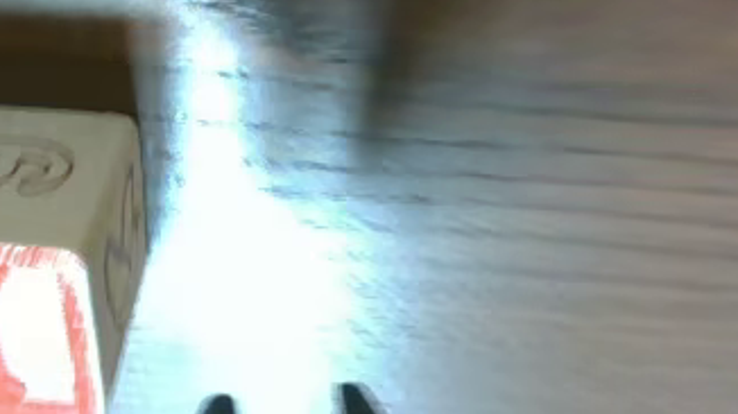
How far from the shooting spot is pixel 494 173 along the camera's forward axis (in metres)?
0.108

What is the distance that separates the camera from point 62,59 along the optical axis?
9.3 centimetres

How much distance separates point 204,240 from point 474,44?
1.97 inches

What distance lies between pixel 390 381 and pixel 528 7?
0.071 metres

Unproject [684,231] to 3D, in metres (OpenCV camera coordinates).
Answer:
(0.046, 0.004, 0.116)

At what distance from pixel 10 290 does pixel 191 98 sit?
0.035 meters

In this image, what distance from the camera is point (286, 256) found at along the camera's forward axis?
11.6 centimetres

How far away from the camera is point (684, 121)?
0.342 feet

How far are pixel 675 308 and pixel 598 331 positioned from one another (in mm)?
12

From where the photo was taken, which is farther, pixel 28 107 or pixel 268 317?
pixel 268 317

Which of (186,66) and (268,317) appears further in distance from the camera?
(268,317)

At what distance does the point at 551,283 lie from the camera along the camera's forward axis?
121 millimetres

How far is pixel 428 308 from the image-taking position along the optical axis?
124 mm

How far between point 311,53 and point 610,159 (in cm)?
4.5

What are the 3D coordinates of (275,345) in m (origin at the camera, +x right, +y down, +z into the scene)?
(-0.017, 0.024, 0.128)

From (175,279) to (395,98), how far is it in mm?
47

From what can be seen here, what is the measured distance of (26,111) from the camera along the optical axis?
0.096 m

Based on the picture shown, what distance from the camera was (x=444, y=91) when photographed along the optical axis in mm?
99

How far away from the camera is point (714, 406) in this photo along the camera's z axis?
142mm

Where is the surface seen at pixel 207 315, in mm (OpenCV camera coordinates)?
(-28, 18, 123)

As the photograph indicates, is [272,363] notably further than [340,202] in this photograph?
Yes
